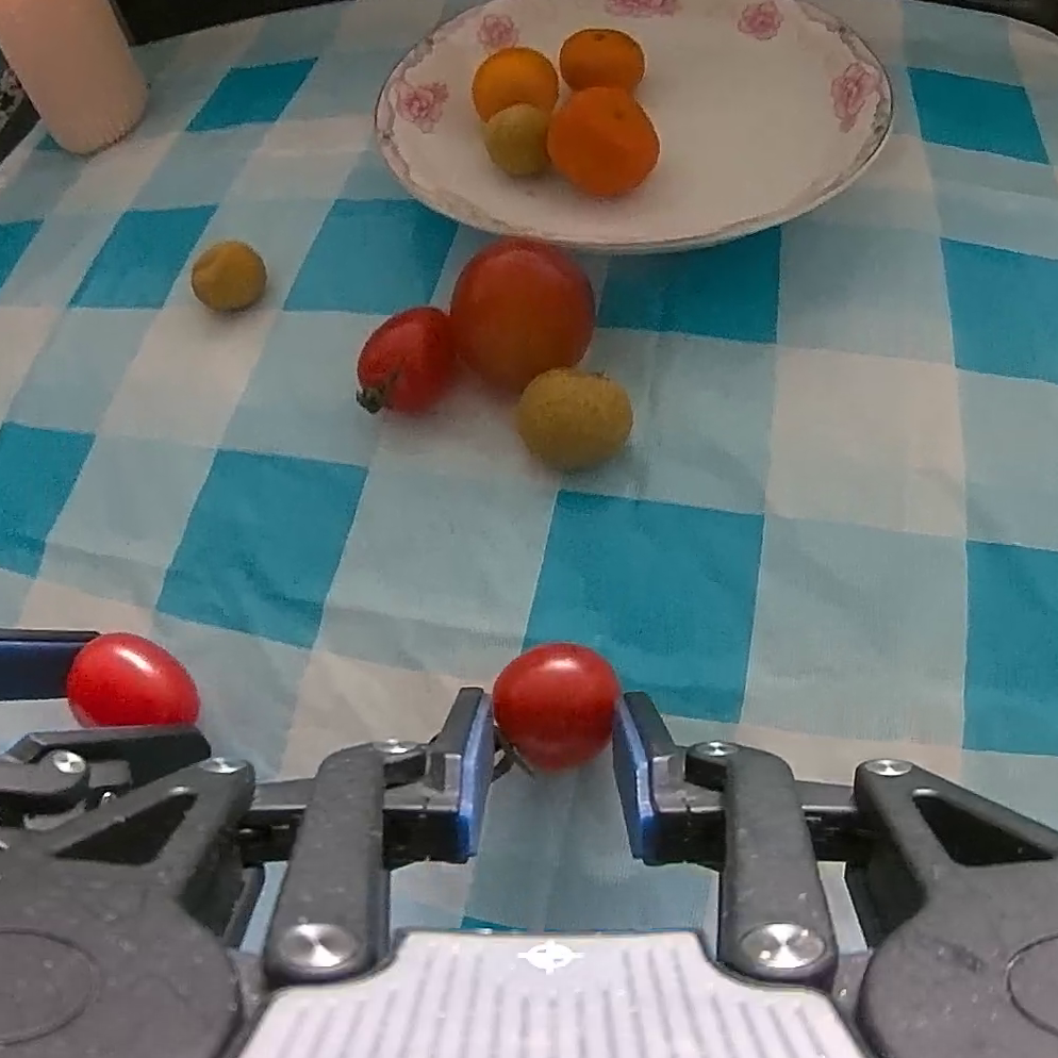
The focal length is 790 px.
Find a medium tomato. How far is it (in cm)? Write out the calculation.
Position in the image: (523, 308)
Edge pixels: (454, 342), (585, 278)
Apparent size = sqrt((585 - 454)^2 + (342 - 278)^2) = 146 px
Actual size ≈ 4.1 cm
Distance = focal length * actual size / apparent size = 790 * 4.1 / 146 = 22.2 cm
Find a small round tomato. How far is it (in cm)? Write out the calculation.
Position in the image: (552, 697)
Edge pixels: (551, 644), (562, 768)
Apparent size = sqrt((562 - 551)^2 + (768 - 644)^2) = 124 px
Actual size ≈ 2.3 cm
Distance = focal length * actual size / apparent size = 790 * 2.3 / 124 = 14.7 cm
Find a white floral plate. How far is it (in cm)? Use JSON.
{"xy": [765, 101], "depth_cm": 26.3}
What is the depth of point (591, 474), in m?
0.22
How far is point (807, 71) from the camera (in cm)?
25.8
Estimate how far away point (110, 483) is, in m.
0.24
